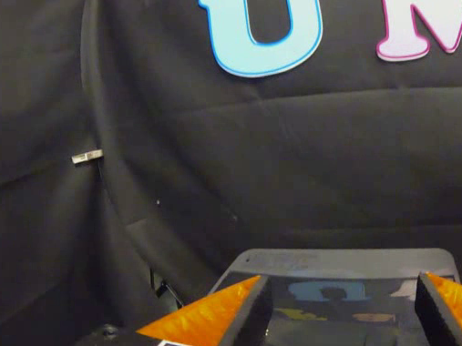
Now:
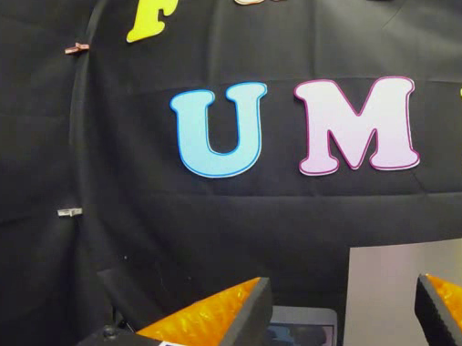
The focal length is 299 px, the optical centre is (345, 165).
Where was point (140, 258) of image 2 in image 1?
[174, 197]
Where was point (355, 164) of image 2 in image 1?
[451, 46]
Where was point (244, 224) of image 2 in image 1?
[306, 136]
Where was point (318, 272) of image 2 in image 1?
[410, 196]
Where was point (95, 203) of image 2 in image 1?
[116, 140]
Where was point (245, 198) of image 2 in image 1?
[305, 98]
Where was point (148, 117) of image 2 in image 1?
[171, 23]
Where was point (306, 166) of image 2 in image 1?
[386, 48]
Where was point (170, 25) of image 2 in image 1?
out of view
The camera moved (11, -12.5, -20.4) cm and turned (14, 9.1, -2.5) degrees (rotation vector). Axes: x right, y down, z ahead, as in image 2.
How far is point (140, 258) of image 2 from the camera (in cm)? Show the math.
In image 1: (174, 197)
Lens distortion: too large to triangulate
Depth ≈ 85.3 cm
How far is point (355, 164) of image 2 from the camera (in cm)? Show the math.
In image 1: (451, 46)
Lens distortion: too large to triangulate
Depth ≈ 85.6 cm
